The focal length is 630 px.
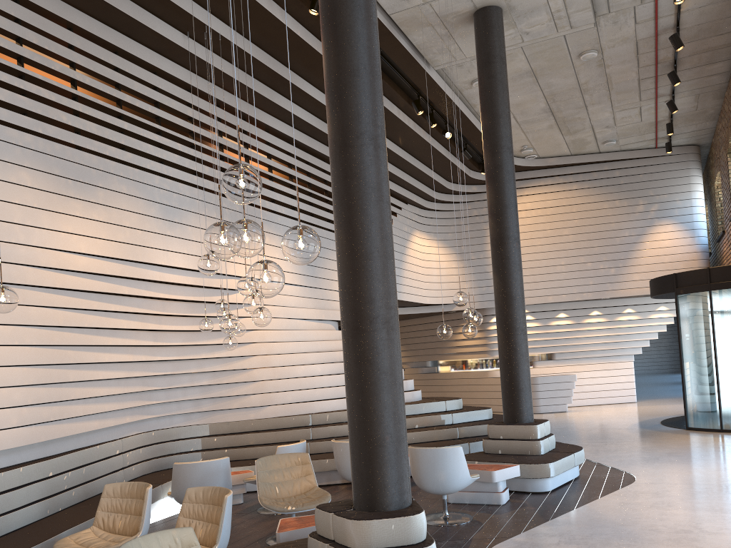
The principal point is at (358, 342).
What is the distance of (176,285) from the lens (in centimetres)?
761

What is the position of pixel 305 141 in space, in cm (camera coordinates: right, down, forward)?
(-86, -329, 1034)

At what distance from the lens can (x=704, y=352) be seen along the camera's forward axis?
10733 mm

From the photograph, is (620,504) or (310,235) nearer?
(310,235)

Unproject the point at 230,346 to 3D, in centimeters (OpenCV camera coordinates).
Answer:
(-146, 5, 720)

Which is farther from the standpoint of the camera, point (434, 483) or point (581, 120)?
point (581, 120)

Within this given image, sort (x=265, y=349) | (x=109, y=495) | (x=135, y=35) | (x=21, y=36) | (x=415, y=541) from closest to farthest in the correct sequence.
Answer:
(x=415, y=541)
(x=109, y=495)
(x=21, y=36)
(x=135, y=35)
(x=265, y=349)

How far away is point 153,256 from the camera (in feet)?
23.3

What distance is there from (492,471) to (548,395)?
9.39m

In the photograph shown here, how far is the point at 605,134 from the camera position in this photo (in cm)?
1366

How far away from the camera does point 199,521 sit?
473 centimetres

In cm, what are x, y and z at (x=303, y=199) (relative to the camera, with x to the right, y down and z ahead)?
(-89, -234, 1034)

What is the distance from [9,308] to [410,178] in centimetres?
1109

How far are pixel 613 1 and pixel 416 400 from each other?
245 inches

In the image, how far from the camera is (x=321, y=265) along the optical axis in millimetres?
10683

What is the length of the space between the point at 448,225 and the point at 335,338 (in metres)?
6.67

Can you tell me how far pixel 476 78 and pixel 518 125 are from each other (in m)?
2.66

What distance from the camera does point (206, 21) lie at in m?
7.20

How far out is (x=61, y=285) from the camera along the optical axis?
236 inches

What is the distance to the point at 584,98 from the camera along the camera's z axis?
37.9 ft

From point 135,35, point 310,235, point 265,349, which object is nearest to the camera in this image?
point 310,235

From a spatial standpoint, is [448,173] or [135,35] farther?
[448,173]

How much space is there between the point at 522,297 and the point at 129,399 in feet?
16.3
